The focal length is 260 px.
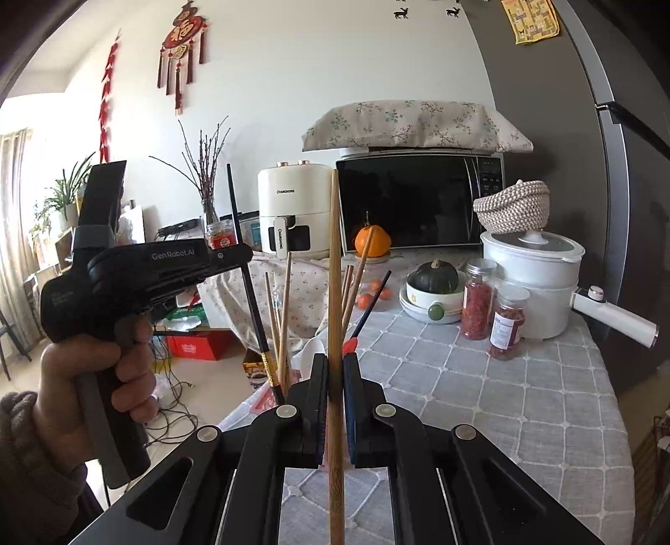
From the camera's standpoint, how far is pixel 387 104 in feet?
1.61

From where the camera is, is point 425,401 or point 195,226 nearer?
point 425,401

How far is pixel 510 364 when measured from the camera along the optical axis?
35.4 cm

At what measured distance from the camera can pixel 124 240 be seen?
1.01m

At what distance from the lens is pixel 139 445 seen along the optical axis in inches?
4.19

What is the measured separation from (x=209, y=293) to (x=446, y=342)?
2.303 feet

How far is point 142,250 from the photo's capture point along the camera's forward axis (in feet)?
0.36

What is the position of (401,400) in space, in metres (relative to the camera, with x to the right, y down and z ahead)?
(0.092, 0.151, 0.340)

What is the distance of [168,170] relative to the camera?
0.93 meters

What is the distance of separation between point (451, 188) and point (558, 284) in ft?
1.21

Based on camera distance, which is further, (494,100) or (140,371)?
(494,100)

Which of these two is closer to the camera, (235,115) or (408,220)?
(408,220)

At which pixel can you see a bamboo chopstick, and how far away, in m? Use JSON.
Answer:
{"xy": [335, 294], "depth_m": 0.130}

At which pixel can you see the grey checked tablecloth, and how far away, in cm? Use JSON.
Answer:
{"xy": [482, 398], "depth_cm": 30.8}

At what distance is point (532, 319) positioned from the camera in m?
0.36

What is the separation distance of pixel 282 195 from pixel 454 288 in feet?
1.68

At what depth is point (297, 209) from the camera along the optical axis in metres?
0.69

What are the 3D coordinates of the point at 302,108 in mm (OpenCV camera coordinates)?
(-134, -715, 798)

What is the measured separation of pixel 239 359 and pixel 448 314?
86.6cm
